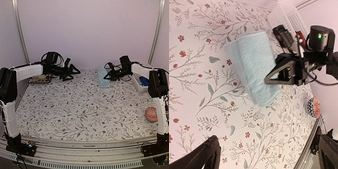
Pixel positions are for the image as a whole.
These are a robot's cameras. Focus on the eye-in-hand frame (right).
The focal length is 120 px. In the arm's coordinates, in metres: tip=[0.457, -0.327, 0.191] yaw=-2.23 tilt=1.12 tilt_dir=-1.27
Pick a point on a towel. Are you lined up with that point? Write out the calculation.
Towel: pixel (254, 67)
Where the gripper would land if it went straight down: (200, 130)
Gap right in the image ~ 0.058 m
Gap up in the image ~ 0.131 m
Image right, in the arm's axes = (cos(yaw), sin(yaw)) = (cos(-2.23), sin(-2.23)) = (-0.612, -0.790)
Image up, in the arm's axes = (-sin(yaw), cos(yaw)) = (0.790, -0.612)
Move = gap right * image right + gap up * image up = 0.058 * (-0.612, -0.790) + 0.131 * (0.790, -0.612) = (0.068, -0.126) m
Target = tip + move = (0.457, -0.327) + (0.068, -0.126) = (0.525, -0.453) m
Length of the move = sqrt(0.068**2 + (-0.126)**2) = 0.143 m
Lined up (within 0.02 m)? 0.143 >= 0.02, so no
